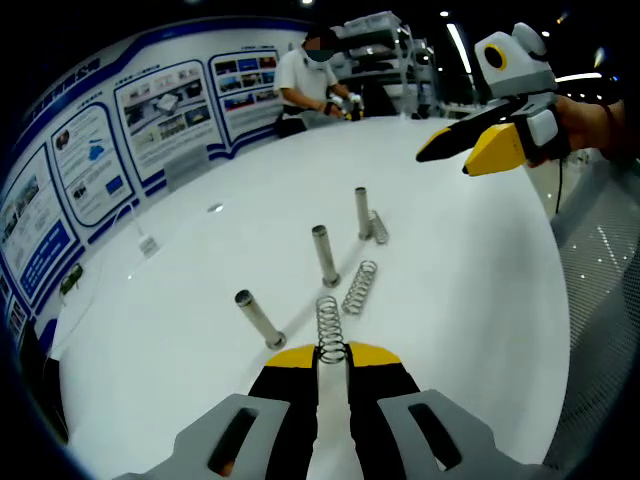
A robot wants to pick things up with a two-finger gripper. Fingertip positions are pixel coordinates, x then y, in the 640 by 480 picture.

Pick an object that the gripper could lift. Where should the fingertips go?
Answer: [[313, 247], [342, 273]]

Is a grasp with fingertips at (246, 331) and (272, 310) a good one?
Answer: Yes

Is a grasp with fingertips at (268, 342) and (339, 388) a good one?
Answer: No

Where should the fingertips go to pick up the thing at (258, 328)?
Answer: [[243, 337], [280, 309]]

